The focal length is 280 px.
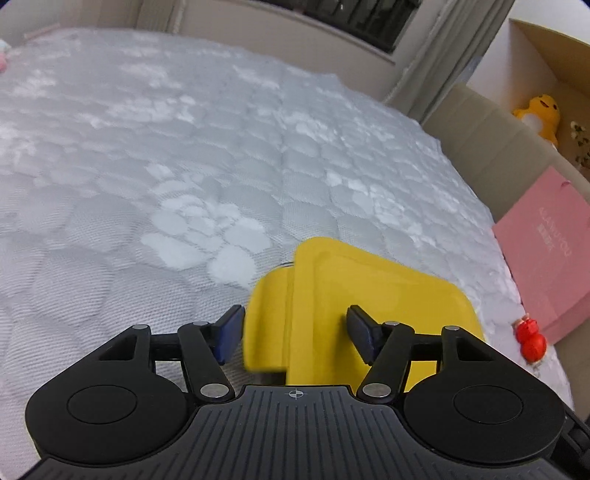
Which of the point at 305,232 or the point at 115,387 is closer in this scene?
the point at 115,387

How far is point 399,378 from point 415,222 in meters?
0.421

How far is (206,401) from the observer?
5.7cm

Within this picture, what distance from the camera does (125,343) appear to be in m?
0.080

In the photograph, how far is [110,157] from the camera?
0.268 meters

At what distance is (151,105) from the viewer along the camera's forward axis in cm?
38.0

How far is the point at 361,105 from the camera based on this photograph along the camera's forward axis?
0.882m

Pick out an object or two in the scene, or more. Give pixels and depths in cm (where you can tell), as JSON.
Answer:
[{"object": "grey-white quilted mattress", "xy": [184, 147], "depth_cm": 33.3}, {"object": "red toy", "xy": [531, 338]}, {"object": "yellow lidded box", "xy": [368, 295]}]

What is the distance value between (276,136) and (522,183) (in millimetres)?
791

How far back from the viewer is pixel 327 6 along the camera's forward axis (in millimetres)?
1461

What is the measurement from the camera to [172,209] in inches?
10.15

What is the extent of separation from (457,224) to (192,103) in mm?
579

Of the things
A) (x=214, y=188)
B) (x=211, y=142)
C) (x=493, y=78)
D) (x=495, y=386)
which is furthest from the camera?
(x=493, y=78)

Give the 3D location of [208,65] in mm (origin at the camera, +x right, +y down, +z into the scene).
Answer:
(-240, -491, 622)

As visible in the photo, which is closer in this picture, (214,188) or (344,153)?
(214,188)

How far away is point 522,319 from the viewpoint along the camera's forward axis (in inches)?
14.17

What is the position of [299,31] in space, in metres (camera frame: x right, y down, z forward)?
(0.029, -1.488, 1.516)

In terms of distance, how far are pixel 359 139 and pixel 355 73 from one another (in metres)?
1.525
